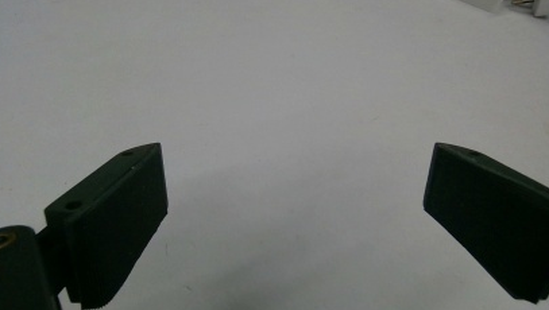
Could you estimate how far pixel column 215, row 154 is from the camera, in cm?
16.7 centimeters
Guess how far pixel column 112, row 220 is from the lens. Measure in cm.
6.8 centimeters
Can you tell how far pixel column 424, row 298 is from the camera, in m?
0.132 meters
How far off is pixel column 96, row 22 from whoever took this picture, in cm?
22.7 centimeters
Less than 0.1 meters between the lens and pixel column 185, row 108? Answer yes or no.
no
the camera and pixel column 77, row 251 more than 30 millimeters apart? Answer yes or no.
yes
